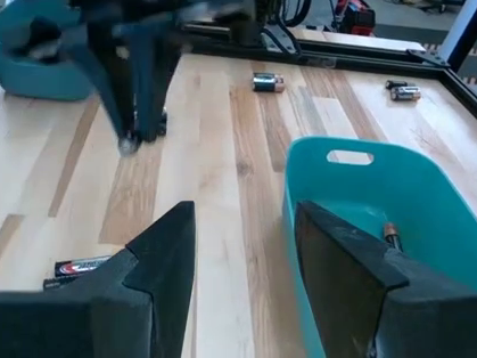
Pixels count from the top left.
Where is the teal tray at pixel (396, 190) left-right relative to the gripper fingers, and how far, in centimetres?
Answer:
Right 18.2 cm.
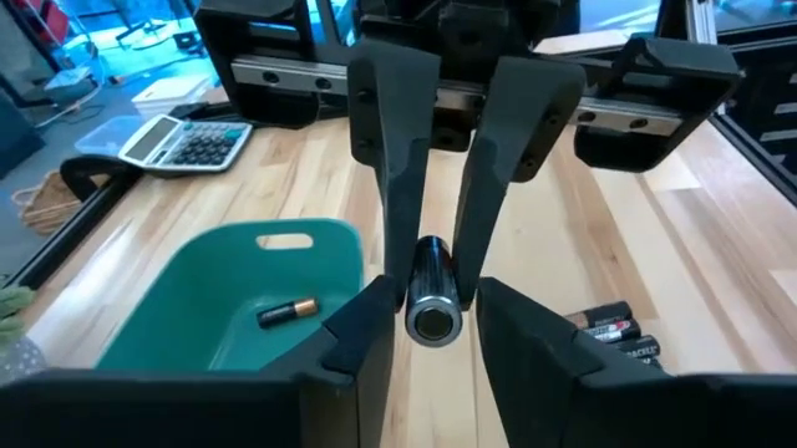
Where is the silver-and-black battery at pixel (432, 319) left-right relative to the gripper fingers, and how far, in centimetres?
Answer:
Left 0.3 cm.
